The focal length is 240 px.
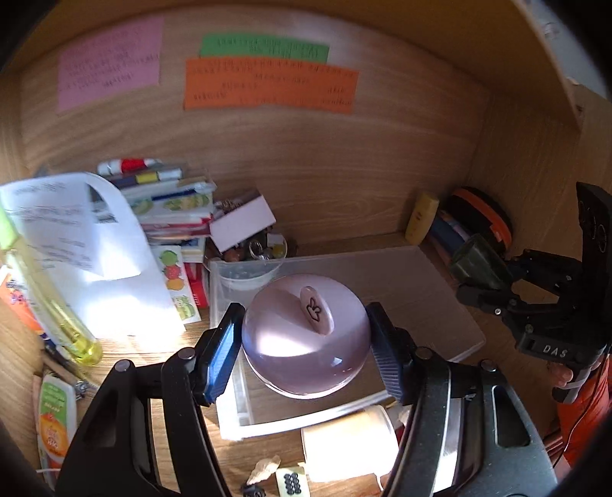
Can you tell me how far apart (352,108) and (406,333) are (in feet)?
0.94

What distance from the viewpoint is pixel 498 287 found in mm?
133

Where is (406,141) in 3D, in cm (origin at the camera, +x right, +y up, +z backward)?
(16.1, 17.1, -32.7)

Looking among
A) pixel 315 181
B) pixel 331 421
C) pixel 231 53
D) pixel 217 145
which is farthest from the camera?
pixel 315 181

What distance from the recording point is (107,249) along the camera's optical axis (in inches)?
5.55

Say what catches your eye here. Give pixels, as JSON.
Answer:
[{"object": "white sheet", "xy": [69, 229]}, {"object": "pink note", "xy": [109, 63]}]

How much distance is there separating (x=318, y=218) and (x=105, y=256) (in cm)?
29.6

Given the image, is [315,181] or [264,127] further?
[315,181]

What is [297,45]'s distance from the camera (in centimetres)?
19.3

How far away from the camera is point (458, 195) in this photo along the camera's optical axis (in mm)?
389

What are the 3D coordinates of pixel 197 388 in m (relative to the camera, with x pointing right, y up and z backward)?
(-0.036, -0.046, -0.061)

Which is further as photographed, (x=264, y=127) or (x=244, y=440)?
(x=264, y=127)

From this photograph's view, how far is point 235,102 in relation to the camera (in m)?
0.22

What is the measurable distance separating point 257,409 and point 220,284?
13.4 centimetres

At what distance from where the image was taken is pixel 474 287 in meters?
0.14

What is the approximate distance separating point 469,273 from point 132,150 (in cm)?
36.2

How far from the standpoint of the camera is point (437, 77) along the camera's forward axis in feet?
0.84

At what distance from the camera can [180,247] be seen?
20.0 cm
